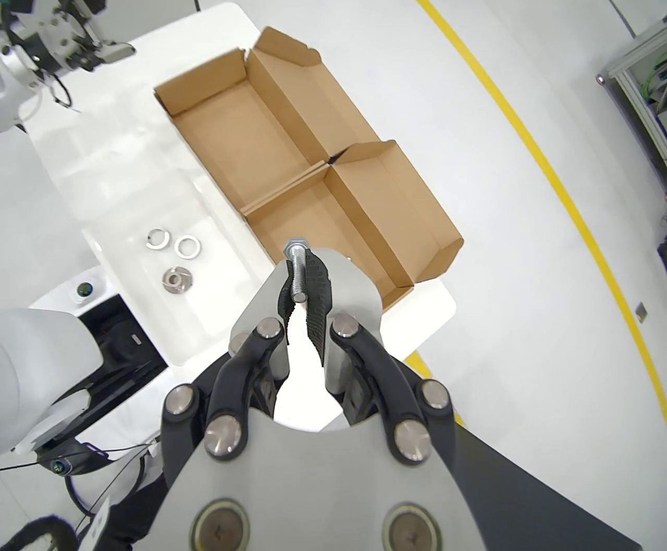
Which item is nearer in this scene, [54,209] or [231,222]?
[231,222]

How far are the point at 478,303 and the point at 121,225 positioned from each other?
1.628 m

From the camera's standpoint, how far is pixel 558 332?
1.462 meters

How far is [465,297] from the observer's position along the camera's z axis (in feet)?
4.621

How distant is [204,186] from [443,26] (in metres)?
2.135

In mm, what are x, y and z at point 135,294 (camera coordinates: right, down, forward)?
(-376, 57, 498)

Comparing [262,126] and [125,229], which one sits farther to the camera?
[262,126]

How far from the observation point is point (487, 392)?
1358 millimetres

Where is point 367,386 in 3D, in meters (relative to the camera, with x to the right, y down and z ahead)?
(0.014, 0.037, 0.076)

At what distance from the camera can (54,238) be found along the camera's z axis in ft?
3.588

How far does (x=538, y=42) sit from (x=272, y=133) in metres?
2.595

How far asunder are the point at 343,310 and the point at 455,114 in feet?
6.368

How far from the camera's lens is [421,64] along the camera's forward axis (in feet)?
5.067

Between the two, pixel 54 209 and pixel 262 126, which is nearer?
pixel 262 126

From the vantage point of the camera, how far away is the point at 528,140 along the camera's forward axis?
5.271 feet

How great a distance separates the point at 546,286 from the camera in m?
1.487

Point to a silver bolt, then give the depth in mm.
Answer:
[297,275], 126 mm

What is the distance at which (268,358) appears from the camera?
0.268 ft
